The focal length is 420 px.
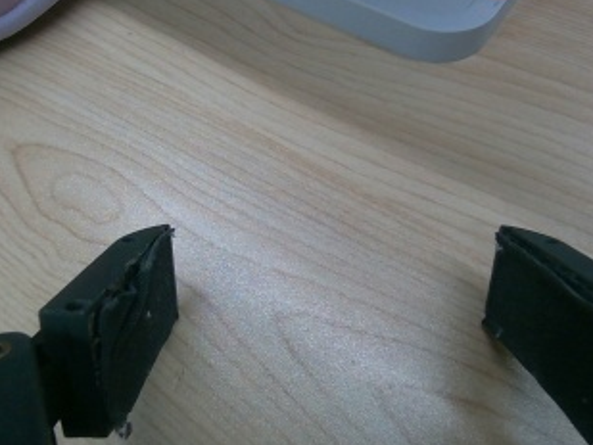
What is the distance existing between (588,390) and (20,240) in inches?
5.11

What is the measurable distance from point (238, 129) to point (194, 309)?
58 millimetres

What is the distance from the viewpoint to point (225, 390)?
0.09m

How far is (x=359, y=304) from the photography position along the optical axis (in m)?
0.10

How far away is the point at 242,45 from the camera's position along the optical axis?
0.490 feet

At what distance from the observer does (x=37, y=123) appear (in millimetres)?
131

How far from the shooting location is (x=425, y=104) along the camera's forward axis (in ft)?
0.44

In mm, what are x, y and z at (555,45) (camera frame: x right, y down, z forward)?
(93, -64, 149)

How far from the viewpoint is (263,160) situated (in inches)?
4.87

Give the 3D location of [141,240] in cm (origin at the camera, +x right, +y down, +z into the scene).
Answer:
(-3.0, 0.4, 8.0)

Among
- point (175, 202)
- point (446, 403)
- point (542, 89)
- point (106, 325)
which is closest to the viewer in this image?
point (106, 325)

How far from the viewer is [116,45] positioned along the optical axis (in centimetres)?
15.0

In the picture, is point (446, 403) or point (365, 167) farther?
point (365, 167)

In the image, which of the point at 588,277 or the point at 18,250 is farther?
the point at 18,250

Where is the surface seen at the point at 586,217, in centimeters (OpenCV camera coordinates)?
(7.9, -0.1, 11.4)

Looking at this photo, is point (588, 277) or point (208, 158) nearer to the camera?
point (588, 277)

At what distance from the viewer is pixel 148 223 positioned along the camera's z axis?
0.371ft

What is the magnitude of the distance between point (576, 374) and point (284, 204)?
2.96 inches

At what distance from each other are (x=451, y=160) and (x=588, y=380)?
0.07 m

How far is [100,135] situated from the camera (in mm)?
129

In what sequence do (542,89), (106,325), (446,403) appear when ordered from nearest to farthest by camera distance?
(106,325) → (446,403) → (542,89)

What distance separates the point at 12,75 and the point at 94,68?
0.03 metres

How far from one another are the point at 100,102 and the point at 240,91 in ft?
0.15
